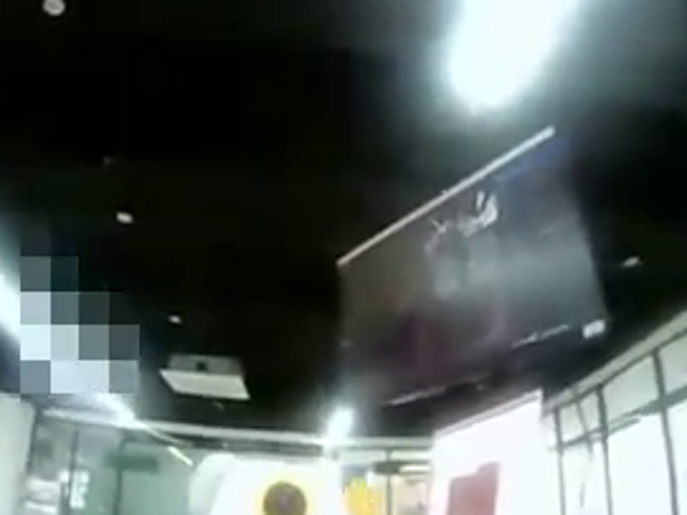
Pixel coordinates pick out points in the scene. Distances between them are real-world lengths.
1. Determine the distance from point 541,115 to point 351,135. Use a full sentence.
The vector from point 541,115 to point 351,135 has a length of 0.94 meters.
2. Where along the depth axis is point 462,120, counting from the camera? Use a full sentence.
In this image, the depth of point 462,120 is roughly 2.48 meters.
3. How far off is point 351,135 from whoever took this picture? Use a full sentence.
The camera is separated from point 351,135 by 2.61 meters.
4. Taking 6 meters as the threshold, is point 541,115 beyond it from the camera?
no
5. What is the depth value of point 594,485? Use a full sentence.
Seen from the camera, point 594,485 lies at a depth of 4.49 meters.
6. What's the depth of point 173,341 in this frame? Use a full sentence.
From the viewpoint of this photo, point 173,341 is 4.50 meters away.
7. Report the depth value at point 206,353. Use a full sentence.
Seen from the camera, point 206,353 lies at a depth of 4.64 meters.
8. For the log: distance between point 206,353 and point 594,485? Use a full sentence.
Point 206,353 and point 594,485 are 3.92 meters apart.
